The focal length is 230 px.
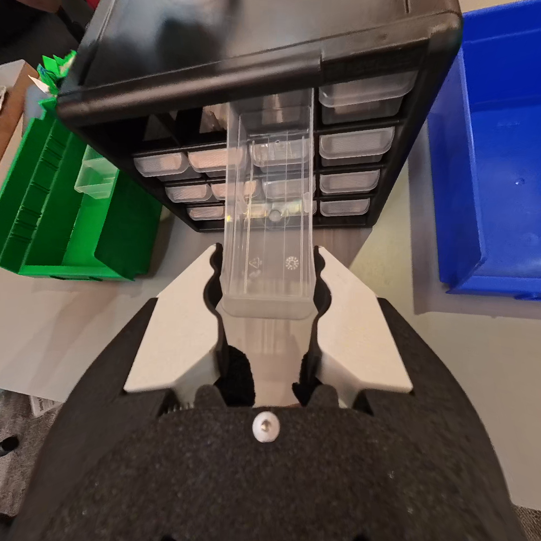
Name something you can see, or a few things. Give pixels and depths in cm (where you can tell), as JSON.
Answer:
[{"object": "green bin", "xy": [58, 234], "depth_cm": 40.7}, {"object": "blue bin", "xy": [491, 175], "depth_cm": 29.1}, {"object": "pale desk", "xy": [431, 349]}, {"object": "clear drawer", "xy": [268, 234]}, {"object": "black cabinet", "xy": [257, 52], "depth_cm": 13.3}]

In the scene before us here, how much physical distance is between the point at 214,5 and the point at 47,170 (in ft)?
1.386

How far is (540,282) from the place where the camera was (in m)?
0.209

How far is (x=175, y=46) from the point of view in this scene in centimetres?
15.2

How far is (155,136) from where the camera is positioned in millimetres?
213

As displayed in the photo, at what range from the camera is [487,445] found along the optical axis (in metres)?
0.050

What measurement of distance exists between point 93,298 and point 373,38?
46.6 centimetres

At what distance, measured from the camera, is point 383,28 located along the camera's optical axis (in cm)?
11.6

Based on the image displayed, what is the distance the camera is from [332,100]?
0.144 m

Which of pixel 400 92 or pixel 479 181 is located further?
pixel 479 181

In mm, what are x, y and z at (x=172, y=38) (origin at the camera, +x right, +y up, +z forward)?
(-67, 159, 155)

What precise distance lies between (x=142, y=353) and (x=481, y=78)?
1.522ft

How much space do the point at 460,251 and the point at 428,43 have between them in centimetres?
17.7

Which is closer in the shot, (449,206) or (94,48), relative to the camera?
(94,48)

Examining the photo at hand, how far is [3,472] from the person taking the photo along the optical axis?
1024 mm

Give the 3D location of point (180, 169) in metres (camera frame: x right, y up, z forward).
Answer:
(-0.087, 0.098, 0.219)

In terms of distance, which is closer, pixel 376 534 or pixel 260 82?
pixel 376 534

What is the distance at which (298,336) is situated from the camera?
0.292 metres
